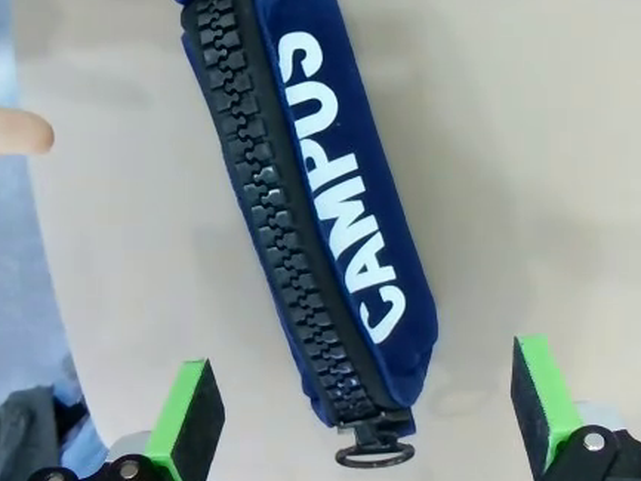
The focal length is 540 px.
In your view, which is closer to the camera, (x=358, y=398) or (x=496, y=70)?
(x=358, y=398)

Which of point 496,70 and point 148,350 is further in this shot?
point 148,350

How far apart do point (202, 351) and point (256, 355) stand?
3.5cm

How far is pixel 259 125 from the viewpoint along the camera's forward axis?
0.172 metres

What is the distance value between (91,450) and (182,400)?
1.471 meters

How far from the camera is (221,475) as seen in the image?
0.364m

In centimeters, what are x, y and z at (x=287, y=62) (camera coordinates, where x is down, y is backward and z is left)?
(-7.8, -22.8, 1.4)

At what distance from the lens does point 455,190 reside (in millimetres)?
266

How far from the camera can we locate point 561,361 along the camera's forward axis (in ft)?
0.964

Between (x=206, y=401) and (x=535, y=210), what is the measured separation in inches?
7.86

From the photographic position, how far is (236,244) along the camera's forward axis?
0.963 ft

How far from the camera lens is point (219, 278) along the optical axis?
0.996 ft

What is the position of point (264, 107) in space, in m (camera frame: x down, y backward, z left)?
(-0.044, -0.173, 0.019)

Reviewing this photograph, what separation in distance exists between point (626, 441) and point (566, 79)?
0.648ft

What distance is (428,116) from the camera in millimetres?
254

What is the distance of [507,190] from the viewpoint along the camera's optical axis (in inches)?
10.32
